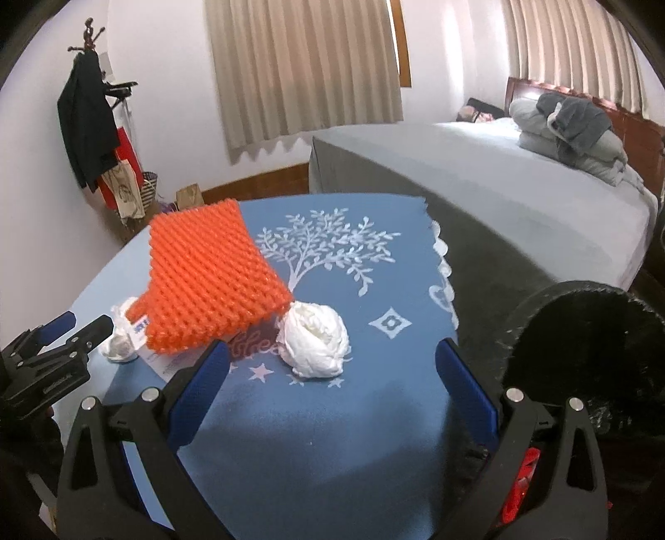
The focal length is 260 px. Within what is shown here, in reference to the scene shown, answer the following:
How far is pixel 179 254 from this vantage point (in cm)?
17.1

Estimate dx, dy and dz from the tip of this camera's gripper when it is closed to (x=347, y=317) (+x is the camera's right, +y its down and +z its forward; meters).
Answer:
(0.010, 0.001, 0.085)

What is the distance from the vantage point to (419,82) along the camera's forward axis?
185.1 cm

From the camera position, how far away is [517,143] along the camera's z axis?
1.12 metres

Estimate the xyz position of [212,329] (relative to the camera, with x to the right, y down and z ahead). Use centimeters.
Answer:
(-7.3, 3.4, 13.9)

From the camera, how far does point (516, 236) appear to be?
0.39 metres

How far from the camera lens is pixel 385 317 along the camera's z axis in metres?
0.21

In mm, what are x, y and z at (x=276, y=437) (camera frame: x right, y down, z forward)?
(-37, 107, 137)

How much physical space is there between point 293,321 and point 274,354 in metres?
0.05

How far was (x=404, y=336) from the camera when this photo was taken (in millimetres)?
191

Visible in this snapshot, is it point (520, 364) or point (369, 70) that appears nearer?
point (520, 364)

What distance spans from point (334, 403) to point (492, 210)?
0.50 meters

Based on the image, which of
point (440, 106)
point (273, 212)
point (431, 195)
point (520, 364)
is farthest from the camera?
point (440, 106)

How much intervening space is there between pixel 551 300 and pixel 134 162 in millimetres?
1711

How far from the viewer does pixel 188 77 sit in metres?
1.27

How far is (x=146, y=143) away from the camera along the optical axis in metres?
1.44

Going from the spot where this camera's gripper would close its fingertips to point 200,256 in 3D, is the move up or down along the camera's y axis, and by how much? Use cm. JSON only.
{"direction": "up", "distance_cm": 4.8}

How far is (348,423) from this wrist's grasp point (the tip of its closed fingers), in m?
0.06

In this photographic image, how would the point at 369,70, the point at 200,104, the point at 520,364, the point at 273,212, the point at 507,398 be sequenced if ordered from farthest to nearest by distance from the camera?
the point at 369,70 → the point at 200,104 → the point at 273,212 → the point at 520,364 → the point at 507,398

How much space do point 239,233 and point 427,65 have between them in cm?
271.9

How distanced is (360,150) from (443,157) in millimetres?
362

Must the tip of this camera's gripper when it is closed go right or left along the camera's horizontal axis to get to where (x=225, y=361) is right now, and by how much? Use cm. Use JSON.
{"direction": "left", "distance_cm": 5.2}

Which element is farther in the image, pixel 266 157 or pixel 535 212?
pixel 266 157

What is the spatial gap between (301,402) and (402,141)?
1109 mm

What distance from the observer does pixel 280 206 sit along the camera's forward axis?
0.41 meters

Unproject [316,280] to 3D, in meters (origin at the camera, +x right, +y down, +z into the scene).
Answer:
(-0.018, 0.008, 0.257)

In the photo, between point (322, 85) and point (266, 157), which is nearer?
point (322, 85)
